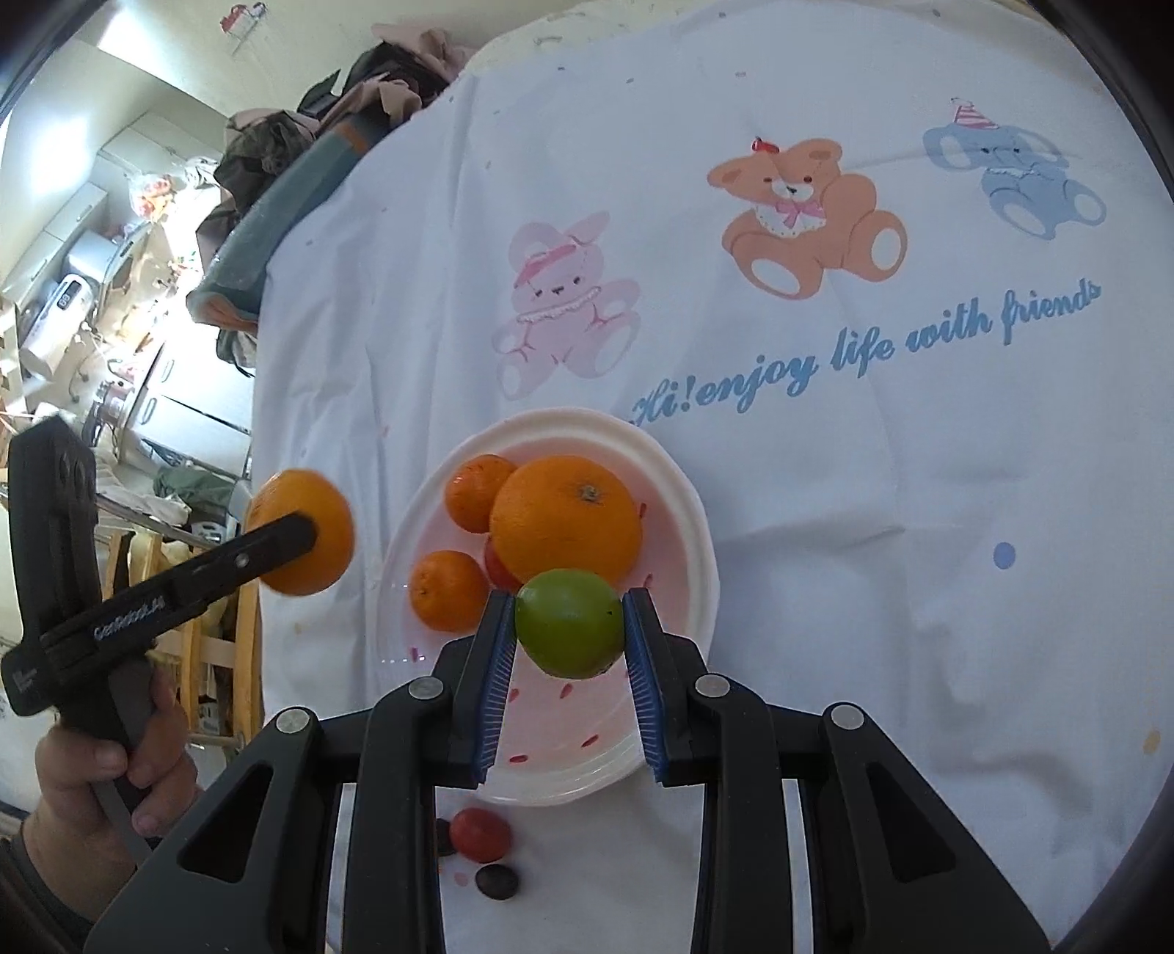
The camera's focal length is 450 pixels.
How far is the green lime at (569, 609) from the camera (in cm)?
12.3
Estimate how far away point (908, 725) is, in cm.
11.0
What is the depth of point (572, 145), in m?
0.33
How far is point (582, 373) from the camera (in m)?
0.25
